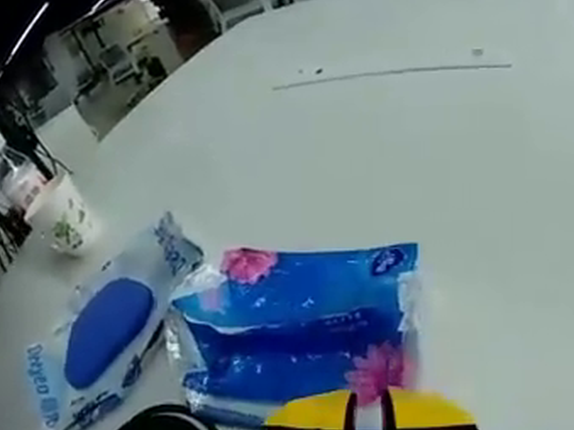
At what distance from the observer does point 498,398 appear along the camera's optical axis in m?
0.120

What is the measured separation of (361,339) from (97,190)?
482mm

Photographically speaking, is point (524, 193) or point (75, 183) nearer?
point (524, 193)

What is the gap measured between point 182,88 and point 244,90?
0.250 metres

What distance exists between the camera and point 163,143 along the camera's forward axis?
489mm

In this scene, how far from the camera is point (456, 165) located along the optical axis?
22.8 cm

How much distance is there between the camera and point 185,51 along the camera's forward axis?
3.381m

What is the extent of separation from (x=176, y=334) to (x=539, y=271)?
0.673 ft

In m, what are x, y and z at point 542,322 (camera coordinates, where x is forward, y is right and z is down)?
(0.132, 0.119, 0.051)

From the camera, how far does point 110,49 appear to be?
4018 millimetres

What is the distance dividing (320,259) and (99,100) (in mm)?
5194

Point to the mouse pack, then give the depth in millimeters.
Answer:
[105, 329], 247 millimeters

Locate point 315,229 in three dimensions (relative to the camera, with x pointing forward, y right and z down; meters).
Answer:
(0.241, 0.019, 0.010)

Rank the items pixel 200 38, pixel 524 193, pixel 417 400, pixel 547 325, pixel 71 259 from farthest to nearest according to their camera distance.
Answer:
pixel 200 38 → pixel 71 259 → pixel 524 193 → pixel 547 325 → pixel 417 400

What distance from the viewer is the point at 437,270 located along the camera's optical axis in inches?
7.04

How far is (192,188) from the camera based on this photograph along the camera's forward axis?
35.4 centimetres

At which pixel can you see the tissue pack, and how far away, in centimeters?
(300, 317), 16.7 centimeters

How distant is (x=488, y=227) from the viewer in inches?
7.17

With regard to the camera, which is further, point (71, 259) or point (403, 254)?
point (71, 259)
